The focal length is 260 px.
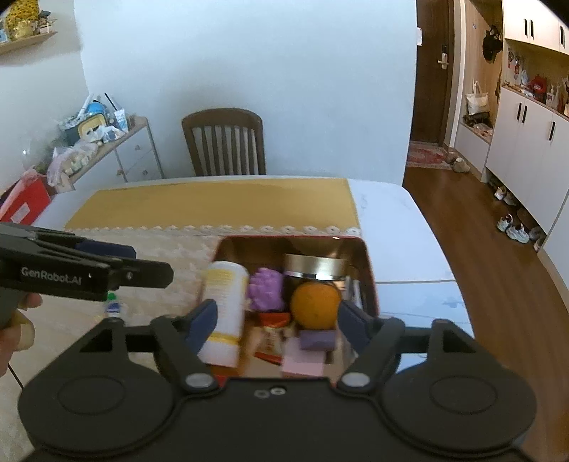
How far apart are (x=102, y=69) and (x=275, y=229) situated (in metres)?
1.330

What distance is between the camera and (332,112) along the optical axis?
106.9 centimetres

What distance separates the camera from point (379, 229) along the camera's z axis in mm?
419

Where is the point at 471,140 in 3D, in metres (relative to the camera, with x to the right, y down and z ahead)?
(1.934, -1.033, 1.983)

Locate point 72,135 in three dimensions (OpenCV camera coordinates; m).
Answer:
(-0.891, -0.467, 0.807)

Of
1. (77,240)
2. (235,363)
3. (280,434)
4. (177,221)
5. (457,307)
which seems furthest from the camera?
(177,221)

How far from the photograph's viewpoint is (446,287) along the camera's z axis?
1.039 feet

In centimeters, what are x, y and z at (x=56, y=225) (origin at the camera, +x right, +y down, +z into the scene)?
(-59.9, -4.7, 52.6)

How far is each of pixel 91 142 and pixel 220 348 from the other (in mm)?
1083

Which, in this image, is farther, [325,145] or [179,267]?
[325,145]

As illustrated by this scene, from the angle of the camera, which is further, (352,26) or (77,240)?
(352,26)

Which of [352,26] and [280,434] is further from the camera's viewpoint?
[352,26]

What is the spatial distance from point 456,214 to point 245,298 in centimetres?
191.5

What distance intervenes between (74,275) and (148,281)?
5.7 centimetres

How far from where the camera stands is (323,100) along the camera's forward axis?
1.035 metres

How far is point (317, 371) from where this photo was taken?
23.6cm

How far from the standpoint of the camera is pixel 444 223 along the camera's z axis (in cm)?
155.9

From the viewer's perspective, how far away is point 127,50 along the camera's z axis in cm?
85.5

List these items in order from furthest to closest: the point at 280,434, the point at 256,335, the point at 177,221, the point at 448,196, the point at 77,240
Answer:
the point at 448,196 → the point at 177,221 → the point at 256,335 → the point at 77,240 → the point at 280,434

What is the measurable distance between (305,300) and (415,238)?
0.811 ft

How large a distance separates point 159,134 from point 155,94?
0.218 meters

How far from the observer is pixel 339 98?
40.18 inches

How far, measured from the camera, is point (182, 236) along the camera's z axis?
0.438 metres
